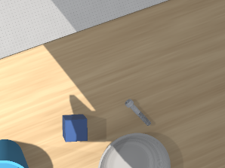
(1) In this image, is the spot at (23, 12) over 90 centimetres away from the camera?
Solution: yes
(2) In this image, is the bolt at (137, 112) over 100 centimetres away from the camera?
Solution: no
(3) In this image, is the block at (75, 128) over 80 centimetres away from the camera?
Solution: no
